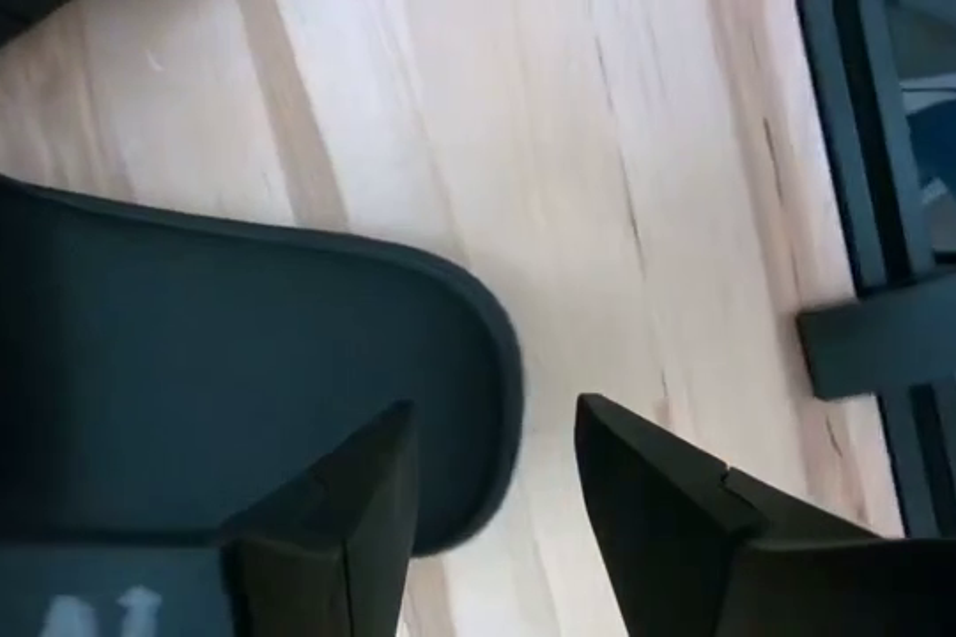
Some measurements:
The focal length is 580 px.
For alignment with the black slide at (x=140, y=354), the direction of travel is left.
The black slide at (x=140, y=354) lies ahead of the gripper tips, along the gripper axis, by 5.9 cm.
